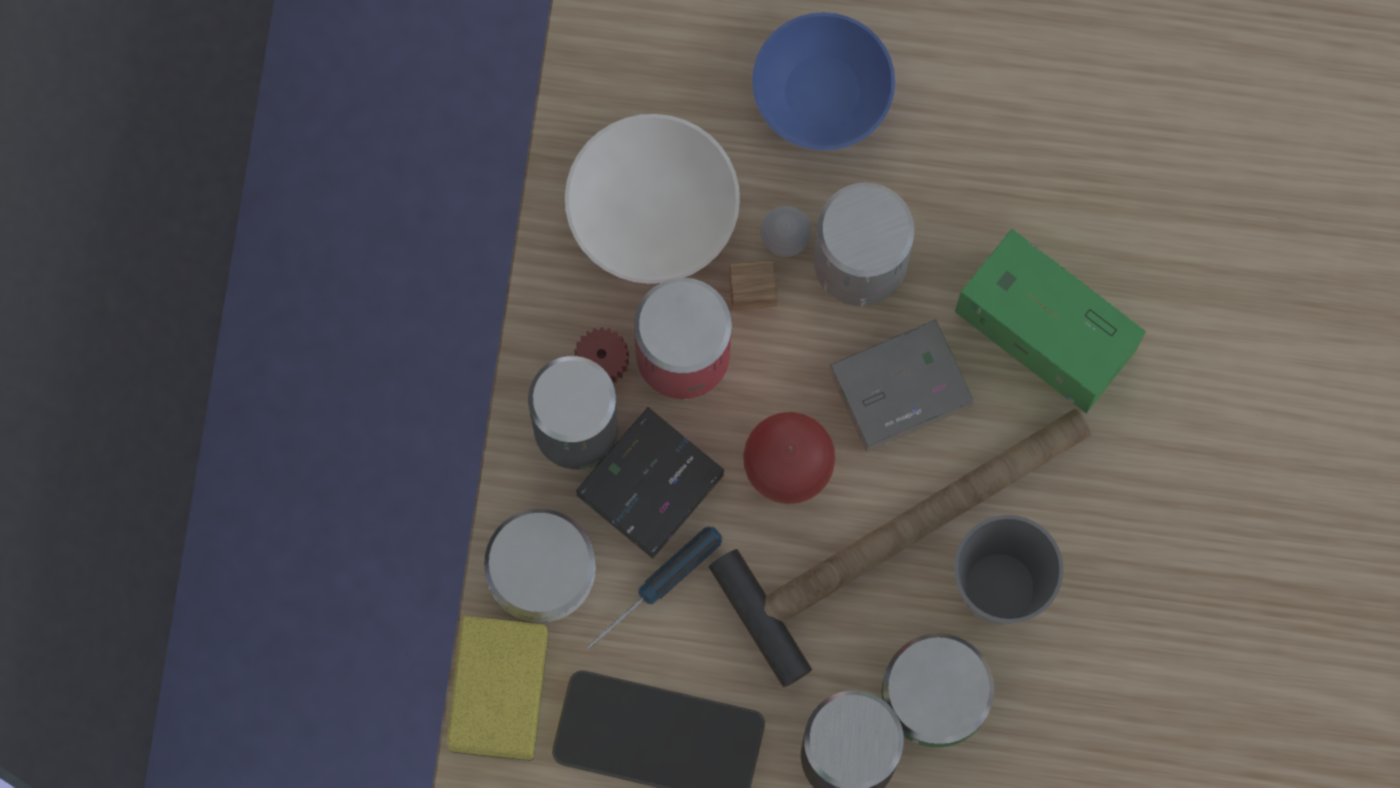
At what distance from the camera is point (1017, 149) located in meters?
3.24

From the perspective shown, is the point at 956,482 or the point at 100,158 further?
the point at 100,158

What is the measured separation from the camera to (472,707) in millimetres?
3106

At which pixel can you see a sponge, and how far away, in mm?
(497, 688), 3109 mm

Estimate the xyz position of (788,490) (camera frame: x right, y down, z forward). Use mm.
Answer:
(68, 74, 3127)

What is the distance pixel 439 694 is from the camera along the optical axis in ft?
13.45

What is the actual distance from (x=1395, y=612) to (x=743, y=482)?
515 millimetres

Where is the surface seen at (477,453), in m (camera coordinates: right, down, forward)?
(-0.226, 0.060, 4.149)

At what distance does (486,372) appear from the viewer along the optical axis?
13.667ft

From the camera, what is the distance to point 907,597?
316.4 centimetres

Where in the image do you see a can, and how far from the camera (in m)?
(539,565), 3.133 m

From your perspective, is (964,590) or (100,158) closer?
(964,590)

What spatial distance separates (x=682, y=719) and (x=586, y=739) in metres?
0.07

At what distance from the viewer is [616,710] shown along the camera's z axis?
313.8cm

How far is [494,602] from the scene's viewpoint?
10.377 ft

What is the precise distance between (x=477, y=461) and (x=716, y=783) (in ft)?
3.52

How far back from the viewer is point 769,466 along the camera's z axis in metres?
3.12

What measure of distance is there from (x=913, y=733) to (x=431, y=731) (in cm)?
107.6

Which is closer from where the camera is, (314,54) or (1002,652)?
(1002,652)
